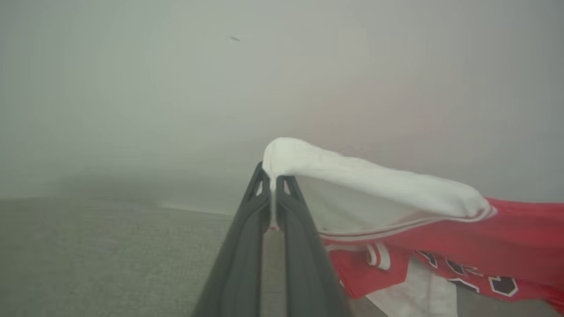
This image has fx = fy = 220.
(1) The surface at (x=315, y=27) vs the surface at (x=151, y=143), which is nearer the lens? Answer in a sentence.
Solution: Between the surface at (x=315, y=27) and the surface at (x=151, y=143), the lens is nearest to the surface at (x=315, y=27).
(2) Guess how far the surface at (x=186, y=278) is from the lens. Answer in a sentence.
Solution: The estimated depth of the surface at (x=186, y=278) from the camera is 186 millimetres.
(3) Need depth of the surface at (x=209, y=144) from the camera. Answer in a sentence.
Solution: As far as I can tell, the surface at (x=209, y=144) is 359 millimetres from the camera.
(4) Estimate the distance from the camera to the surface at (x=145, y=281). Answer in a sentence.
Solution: From where the picture was taken, the surface at (x=145, y=281) is about 177 millimetres away.
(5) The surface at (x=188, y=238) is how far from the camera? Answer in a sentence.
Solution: The distance from the camera to the surface at (x=188, y=238) is 218 millimetres.
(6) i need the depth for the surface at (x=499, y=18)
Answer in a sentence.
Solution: The surface at (x=499, y=18) has a depth from the camera of 229 millimetres.
